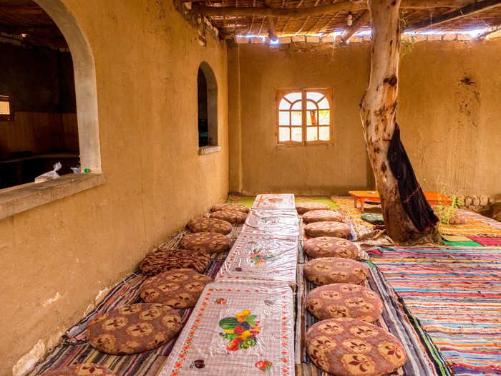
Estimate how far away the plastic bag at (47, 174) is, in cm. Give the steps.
Opposite edges: (34, 182), (61, 163)
Physical size ≈ 25.2 cm
Size in pixels = √((61 − 34)² + (182 − 163)²) = 33 px
Focal length ≈ 390 px
Distance = focal length × physical size / size in pixels = 390 × 25.2 / 33 = 297.8 cm
